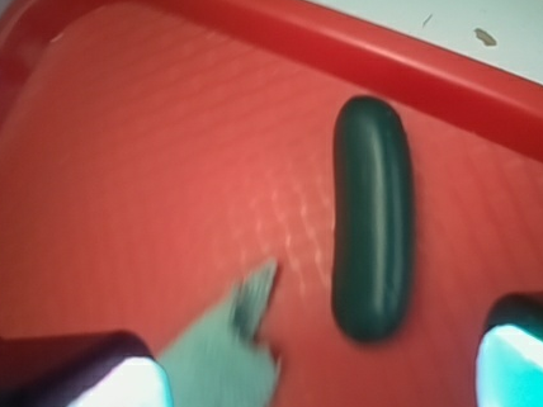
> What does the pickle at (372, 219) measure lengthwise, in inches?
3.0
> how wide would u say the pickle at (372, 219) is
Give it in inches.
1.0
